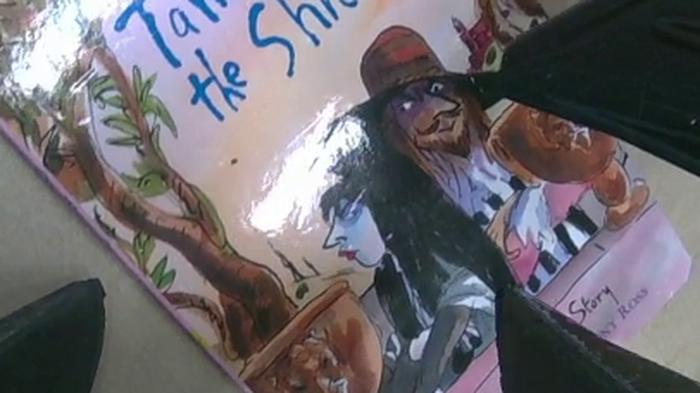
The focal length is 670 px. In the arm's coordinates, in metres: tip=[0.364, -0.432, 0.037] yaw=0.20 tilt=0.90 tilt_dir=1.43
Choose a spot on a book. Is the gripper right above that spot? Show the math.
Book: pixel (225, 18)
Going straight down, the gripper lands at: (269, 290)
Offset right in the picture ≈ -0.012 m
Offset up in the picture ≈ 0.065 m
Picture right, in the arm's axes = (cos(yaw), sin(yaw)) = (cos(0.20), sin(0.20)) = (0.980, 0.199)
Picture up, in the arm's axes = (-sin(yaw), cos(yaw)) = (-0.199, 0.980)
Move = offset right × picture right + offset up × picture up = -0.012 × (0.980, 0.199) + 0.065 × (-0.199, 0.980) = (-0.025, 0.061) m
Target = tip + move = (0.364, -0.432) + (-0.025, 0.061) = (0.339, -0.371) m
Distance to move = √((-0.025)² + 0.061²) = 0.066 m
Lined up (within 0.02 m)? 0.066 ≥ 0.02, so no
